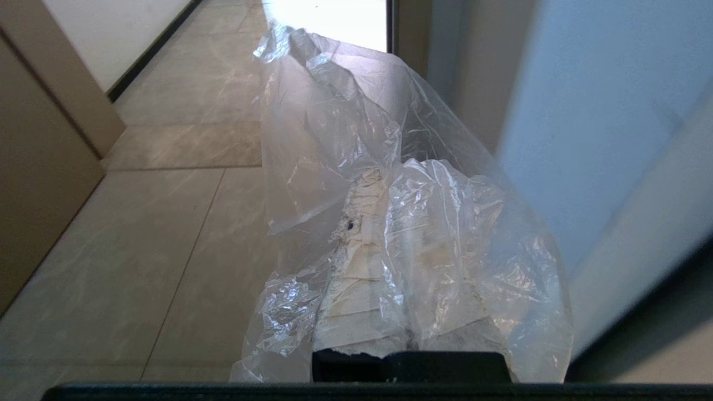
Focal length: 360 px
Where along the depth axis is the spot at (582, 53), counting from the camera? -> around 34.5 centimetres
how far away is the spot at (109, 33) from the camera in this shot -> around 150.7 centimetres
The spot at (582, 53) from the spot at (120, 77), distance? -> around 179.7 centimetres
How far is the spot at (523, 160) from me, looking through this camera? -> around 49.3 centimetres
